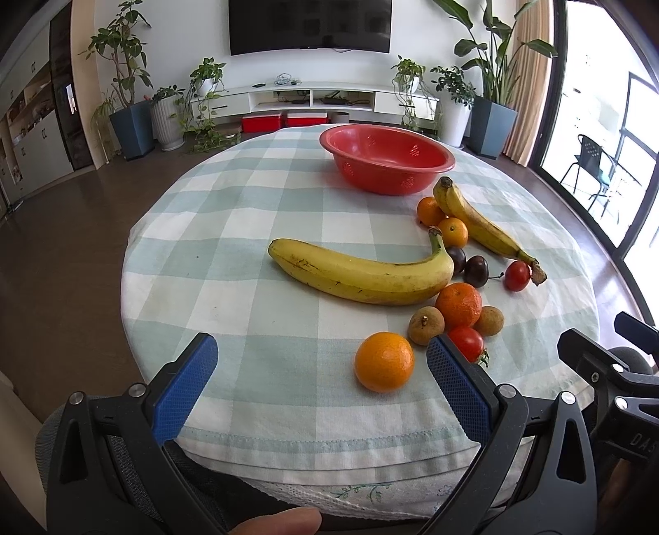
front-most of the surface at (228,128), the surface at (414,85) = The surface at (414,85)
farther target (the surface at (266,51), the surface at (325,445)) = The surface at (266,51)
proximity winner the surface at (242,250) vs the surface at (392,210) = The surface at (242,250)
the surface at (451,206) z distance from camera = 233 mm
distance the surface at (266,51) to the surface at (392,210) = 2178 mm
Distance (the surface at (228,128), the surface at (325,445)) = 2369 mm
